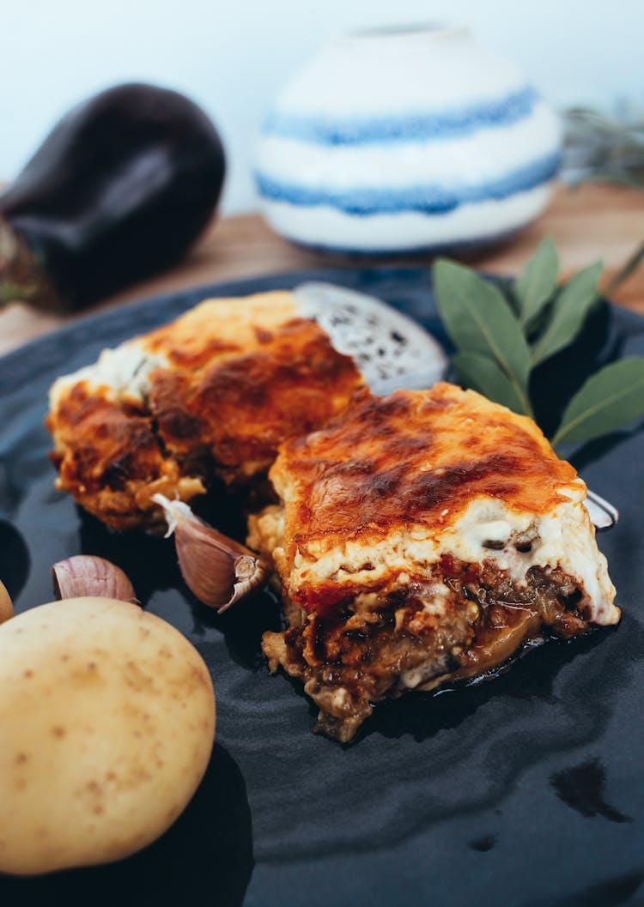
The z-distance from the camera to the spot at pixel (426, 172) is 50.2 centimeters.
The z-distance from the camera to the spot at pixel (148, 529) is 37.8 centimeters.
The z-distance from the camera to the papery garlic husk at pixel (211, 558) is 34.5 centimeters.
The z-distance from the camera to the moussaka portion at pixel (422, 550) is 32.0 centimeters.
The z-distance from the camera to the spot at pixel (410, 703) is 31.7 centimeters.
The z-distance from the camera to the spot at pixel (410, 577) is 32.0 centimeters.
